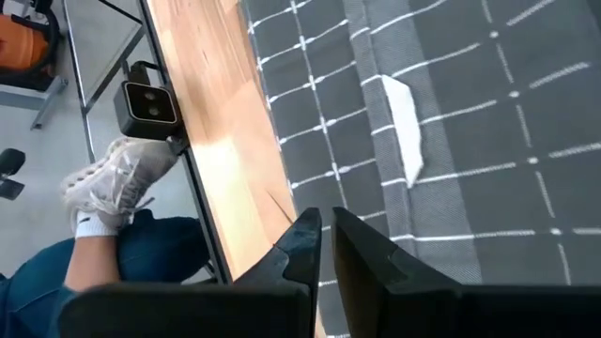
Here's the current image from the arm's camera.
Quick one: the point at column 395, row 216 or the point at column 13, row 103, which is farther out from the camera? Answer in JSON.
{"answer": "point at column 13, row 103"}
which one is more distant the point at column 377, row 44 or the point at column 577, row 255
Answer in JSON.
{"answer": "point at column 377, row 44"}
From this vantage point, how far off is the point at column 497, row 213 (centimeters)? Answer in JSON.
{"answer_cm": 14.5}
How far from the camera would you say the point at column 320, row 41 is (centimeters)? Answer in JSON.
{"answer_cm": 20.9}
